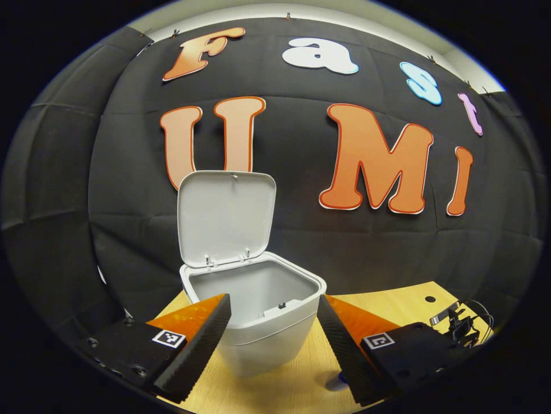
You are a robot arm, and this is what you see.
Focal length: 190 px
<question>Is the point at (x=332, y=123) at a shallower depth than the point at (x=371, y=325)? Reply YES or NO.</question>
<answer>NO</answer>
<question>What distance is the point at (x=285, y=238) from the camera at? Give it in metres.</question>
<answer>approx. 0.499 m</answer>
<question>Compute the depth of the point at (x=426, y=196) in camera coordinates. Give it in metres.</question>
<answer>approx. 0.439 m</answer>
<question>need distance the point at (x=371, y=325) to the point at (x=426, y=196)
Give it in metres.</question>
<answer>approx. 0.566 m</answer>
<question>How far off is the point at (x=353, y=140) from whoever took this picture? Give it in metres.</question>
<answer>approx. 0.398 m</answer>
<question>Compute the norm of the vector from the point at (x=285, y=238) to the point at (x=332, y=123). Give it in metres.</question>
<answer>approx. 0.367 m</answer>
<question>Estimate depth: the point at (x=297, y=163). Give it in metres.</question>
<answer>approx. 0.432 m</answer>
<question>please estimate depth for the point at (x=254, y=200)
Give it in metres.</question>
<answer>approx. 0.370 m</answer>
